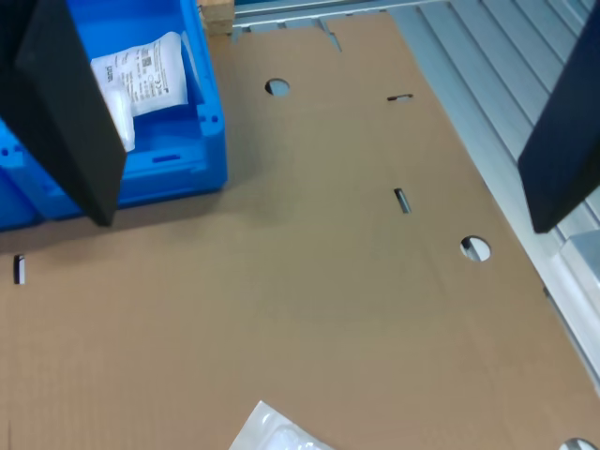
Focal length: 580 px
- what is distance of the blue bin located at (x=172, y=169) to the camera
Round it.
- 44 cm.
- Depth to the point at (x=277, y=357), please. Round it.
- 42 cm.
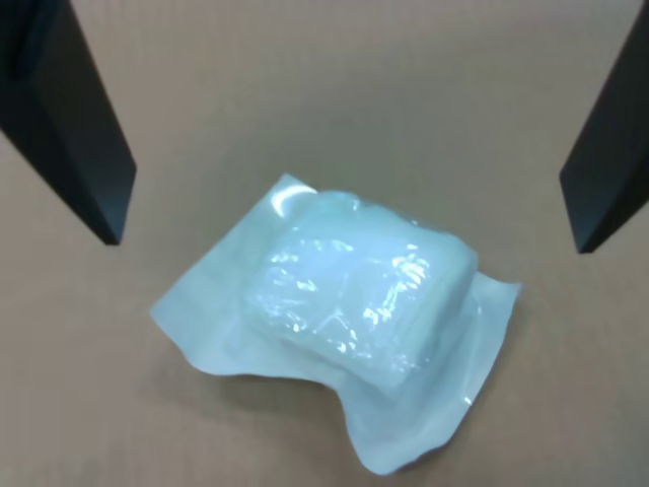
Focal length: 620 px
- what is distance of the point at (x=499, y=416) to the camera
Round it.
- 17 cm.
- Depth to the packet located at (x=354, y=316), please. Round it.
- 15 cm.
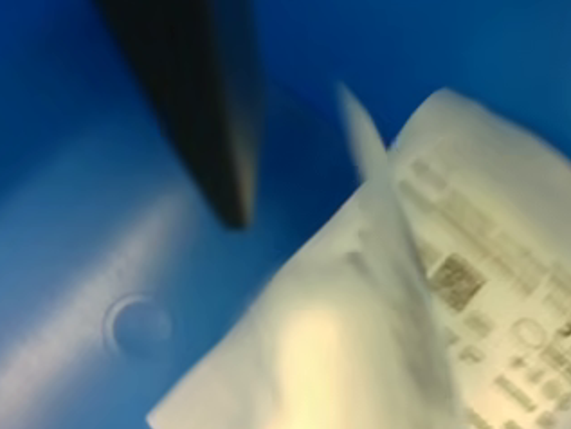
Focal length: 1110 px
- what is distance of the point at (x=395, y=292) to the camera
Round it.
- 20 cm.
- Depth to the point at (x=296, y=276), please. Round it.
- 21 cm.
